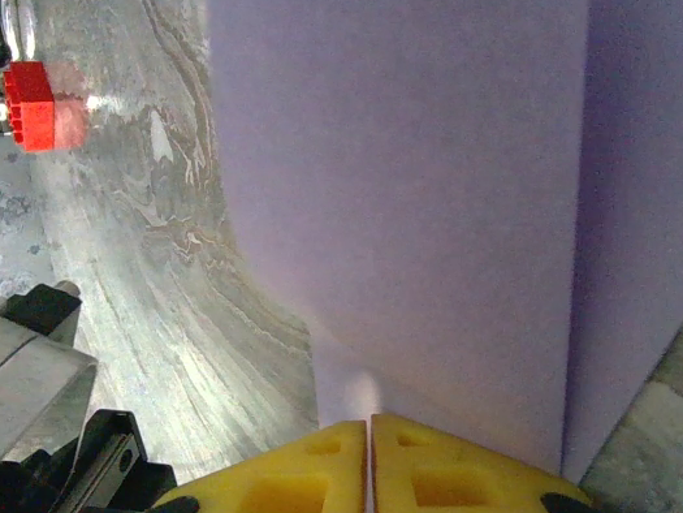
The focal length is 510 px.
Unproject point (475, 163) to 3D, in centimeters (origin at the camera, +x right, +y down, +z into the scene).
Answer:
(1.8, -1.2, 6.7)

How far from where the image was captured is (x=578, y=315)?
5.9 cm

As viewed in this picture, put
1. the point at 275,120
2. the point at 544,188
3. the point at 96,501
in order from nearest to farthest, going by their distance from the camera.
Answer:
1. the point at 544,188
2. the point at 275,120
3. the point at 96,501

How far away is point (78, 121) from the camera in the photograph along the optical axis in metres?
0.292

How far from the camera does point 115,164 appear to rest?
0.241m

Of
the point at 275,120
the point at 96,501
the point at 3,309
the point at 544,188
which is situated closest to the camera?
the point at 544,188

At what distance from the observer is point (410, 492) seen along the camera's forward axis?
2.55 inches

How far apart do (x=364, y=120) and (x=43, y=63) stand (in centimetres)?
35.5

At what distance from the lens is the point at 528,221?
0.204 ft

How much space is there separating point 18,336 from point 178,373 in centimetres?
15.6

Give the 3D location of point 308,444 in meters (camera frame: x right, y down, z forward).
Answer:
(-0.005, 0.030, 0.081)

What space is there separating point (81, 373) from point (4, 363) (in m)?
0.010

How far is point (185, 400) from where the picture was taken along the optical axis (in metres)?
0.231

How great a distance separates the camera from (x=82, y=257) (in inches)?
15.83

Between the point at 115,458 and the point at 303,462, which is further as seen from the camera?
the point at 115,458

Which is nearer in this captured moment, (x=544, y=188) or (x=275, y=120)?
(x=544, y=188)

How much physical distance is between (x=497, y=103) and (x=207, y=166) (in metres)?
0.102

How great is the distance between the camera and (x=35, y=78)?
0.347 meters

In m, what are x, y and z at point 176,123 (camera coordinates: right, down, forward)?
(-0.051, -0.041, 0.159)

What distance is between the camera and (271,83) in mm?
105

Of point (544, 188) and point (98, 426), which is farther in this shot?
point (98, 426)

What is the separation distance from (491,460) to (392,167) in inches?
1.81

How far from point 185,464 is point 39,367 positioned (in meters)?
0.207
